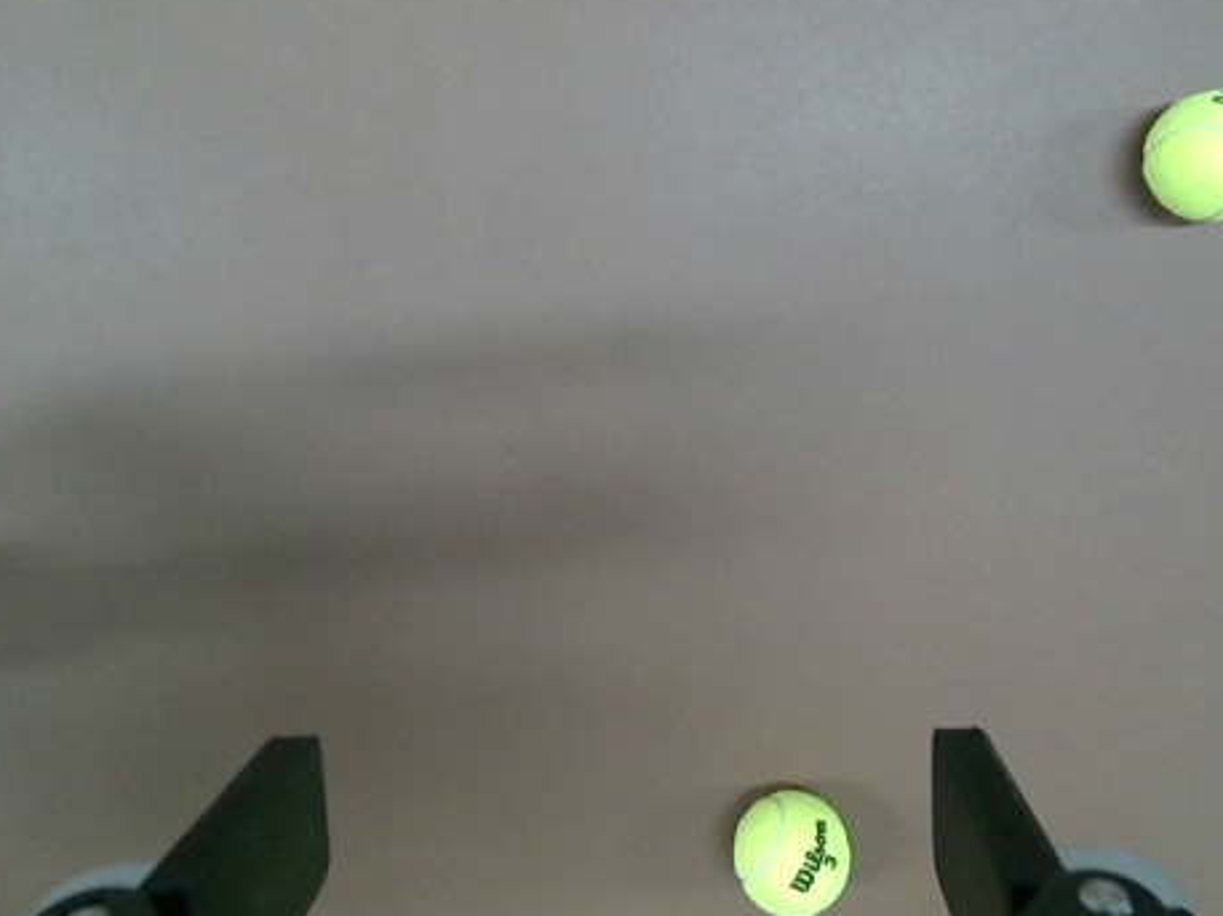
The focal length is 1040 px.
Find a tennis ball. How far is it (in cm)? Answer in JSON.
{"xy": [1216, 145], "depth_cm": 51.3}
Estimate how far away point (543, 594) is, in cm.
61.9
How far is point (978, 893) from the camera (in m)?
0.127
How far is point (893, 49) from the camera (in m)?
0.562
